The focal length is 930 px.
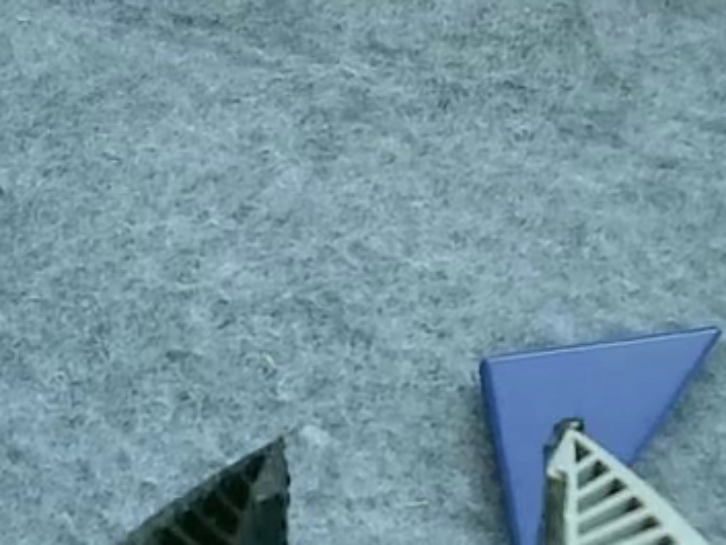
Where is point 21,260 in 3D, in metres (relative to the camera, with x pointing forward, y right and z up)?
(0.206, -0.076, 0.003)

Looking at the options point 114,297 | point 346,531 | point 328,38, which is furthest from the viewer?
point 328,38

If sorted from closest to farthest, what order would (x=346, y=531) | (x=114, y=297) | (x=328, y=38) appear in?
(x=346, y=531) → (x=114, y=297) → (x=328, y=38)

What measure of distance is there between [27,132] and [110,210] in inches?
1.19

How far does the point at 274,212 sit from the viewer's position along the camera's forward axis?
0.676 feet

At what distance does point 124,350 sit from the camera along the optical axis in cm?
19.6

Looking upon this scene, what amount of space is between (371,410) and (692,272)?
72 mm

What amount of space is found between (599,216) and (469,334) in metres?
0.038

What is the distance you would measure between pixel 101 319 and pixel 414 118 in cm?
8.3

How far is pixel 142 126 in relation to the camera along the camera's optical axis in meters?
0.218

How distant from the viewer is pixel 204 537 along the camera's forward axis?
107 millimetres

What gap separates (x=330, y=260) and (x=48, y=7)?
0.100m

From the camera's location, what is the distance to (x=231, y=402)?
189 millimetres

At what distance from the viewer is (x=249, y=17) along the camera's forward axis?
0.746 feet

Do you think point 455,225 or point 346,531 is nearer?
point 346,531

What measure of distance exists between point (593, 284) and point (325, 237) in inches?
2.26

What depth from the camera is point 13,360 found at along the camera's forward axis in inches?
7.72

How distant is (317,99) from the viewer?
217 millimetres

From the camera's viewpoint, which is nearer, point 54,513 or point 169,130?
point 54,513

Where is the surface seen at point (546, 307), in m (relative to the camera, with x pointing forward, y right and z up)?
(0.193, 0.038, -0.007)

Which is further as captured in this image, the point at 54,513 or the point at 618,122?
the point at 618,122

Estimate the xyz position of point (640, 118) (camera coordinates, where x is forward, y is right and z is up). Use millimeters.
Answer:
(209, 61, 34)

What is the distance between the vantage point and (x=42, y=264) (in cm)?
20.5
